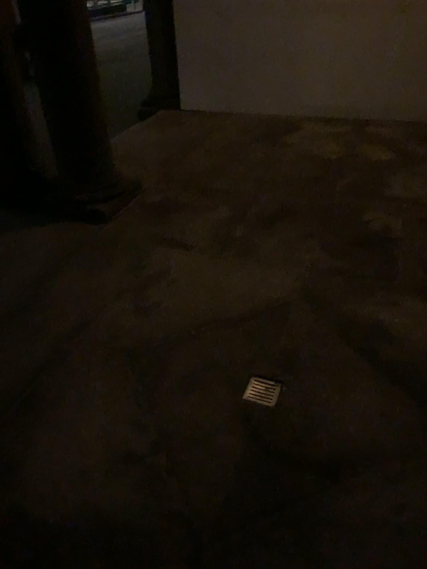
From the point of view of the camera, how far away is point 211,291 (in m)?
2.65

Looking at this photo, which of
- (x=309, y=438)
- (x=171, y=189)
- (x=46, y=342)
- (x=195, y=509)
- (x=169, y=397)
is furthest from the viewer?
(x=171, y=189)

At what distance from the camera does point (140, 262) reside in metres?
2.94

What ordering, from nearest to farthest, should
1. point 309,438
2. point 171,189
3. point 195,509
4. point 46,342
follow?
point 195,509
point 309,438
point 46,342
point 171,189

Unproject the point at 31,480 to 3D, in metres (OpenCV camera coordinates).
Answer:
(-0.66, 0.73, 1.71)

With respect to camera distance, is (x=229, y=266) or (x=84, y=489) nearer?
(x=84, y=489)

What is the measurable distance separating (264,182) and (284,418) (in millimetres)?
2428

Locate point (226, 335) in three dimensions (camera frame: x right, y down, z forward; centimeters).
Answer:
(7, 28, 234)

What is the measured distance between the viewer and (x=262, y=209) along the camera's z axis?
3.50 meters

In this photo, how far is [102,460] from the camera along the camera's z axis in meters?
1.76

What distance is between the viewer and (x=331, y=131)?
196 inches

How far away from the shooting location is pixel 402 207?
3408 millimetres

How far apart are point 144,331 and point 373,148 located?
10.4 ft

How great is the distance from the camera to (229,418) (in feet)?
6.26

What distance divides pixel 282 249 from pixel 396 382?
1218 millimetres

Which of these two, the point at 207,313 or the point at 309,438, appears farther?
the point at 207,313

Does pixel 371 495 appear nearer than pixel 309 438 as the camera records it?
Yes

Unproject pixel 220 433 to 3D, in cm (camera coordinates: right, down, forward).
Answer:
(3, 61, 185)

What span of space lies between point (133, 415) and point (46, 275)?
1.29 metres

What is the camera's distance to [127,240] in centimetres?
319

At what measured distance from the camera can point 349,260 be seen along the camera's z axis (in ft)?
9.40

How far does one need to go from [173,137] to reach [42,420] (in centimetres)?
371

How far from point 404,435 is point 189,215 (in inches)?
85.2
